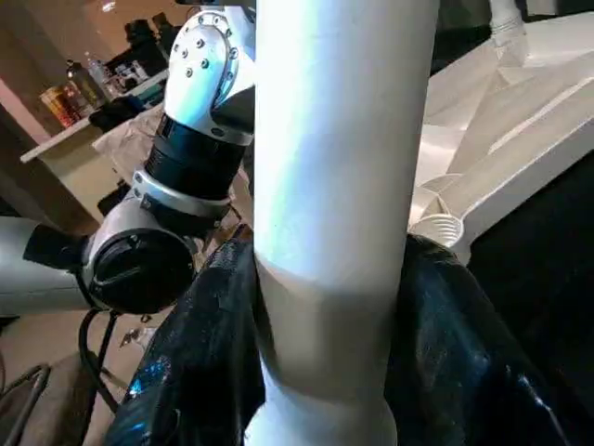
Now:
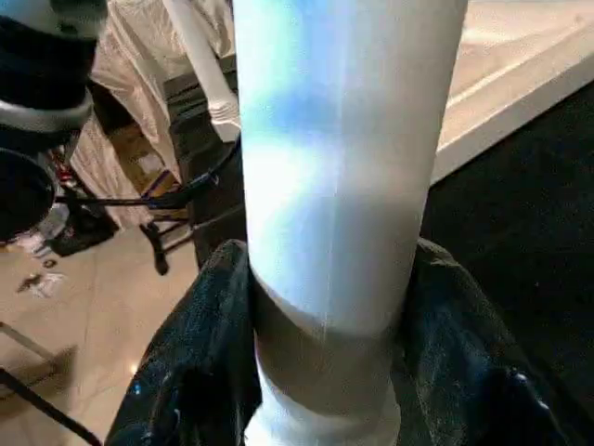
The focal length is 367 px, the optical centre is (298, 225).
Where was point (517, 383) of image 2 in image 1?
on the gripper
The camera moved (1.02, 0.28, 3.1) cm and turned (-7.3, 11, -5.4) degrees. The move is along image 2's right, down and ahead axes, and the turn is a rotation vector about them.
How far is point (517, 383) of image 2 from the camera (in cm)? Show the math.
Same point in image 1: it moves with the camera, so can't triangulate
Depth ≈ 5.7 cm
